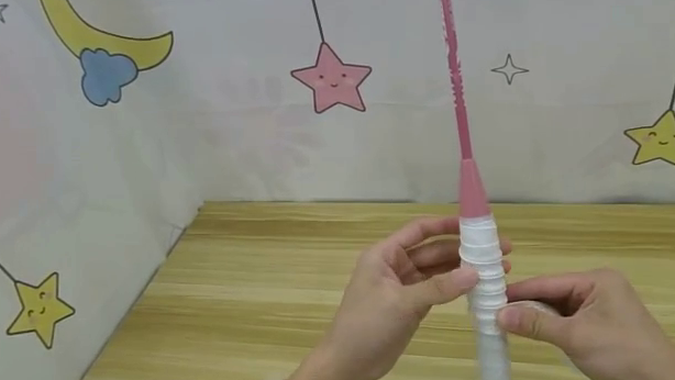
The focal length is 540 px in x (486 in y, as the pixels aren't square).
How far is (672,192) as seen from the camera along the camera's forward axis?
2.153 ft

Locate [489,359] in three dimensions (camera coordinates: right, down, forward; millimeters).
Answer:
(109, 136, 373)

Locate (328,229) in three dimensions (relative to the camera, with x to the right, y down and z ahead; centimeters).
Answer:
(-1.3, 6.3, 76.8)

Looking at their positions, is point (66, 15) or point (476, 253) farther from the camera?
point (66, 15)

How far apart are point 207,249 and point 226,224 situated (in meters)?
0.060

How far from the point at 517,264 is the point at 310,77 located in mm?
359

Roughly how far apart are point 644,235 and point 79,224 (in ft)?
2.159

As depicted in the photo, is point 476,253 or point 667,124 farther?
point 667,124

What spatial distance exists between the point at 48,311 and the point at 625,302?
0.557 m

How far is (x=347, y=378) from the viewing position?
35.6 centimetres

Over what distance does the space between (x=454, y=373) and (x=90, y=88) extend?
54.7 cm

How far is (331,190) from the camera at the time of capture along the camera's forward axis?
2.596 feet

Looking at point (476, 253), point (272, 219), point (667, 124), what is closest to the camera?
point (476, 253)

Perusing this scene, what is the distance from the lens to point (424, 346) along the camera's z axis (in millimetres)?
566

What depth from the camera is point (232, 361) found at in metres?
0.601

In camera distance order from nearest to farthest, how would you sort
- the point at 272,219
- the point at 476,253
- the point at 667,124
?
1. the point at 476,253
2. the point at 667,124
3. the point at 272,219

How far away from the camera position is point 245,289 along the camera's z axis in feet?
2.269

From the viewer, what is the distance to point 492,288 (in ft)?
1.181

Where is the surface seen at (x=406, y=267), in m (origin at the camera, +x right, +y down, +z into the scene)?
(0.051, 0.064, 0.391)

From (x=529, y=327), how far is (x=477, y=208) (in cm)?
9.9

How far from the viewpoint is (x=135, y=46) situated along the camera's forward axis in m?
0.708

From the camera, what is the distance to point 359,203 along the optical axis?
0.800 m
